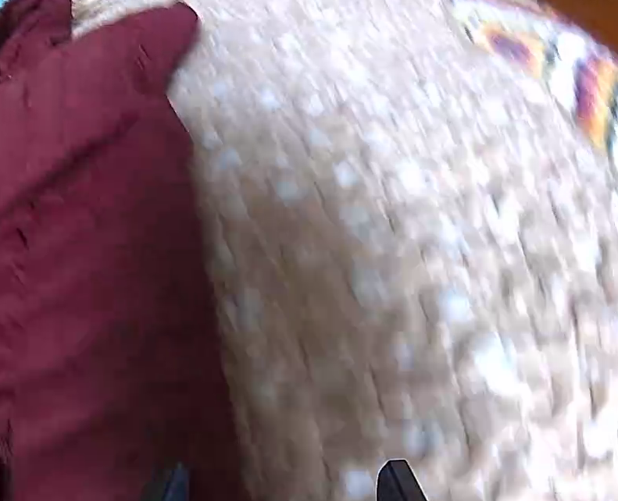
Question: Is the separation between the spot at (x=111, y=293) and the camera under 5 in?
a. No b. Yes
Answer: a. No

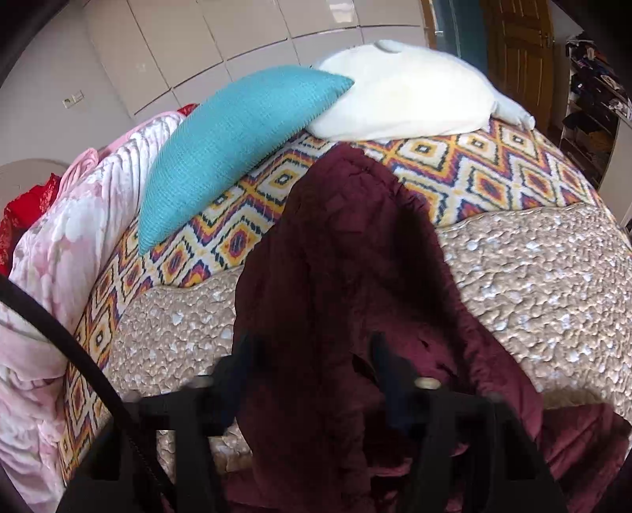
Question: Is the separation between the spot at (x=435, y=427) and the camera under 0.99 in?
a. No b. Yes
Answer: a. No

